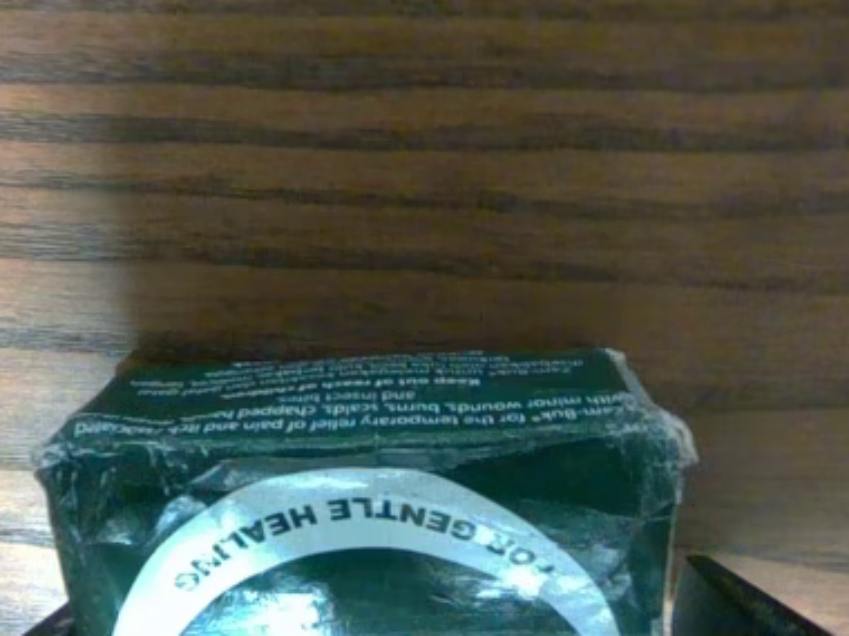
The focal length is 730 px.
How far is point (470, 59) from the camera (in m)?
0.080
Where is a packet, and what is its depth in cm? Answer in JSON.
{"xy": [363, 532], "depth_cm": 6.6}
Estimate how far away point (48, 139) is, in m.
0.084
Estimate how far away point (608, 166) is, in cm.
8.3
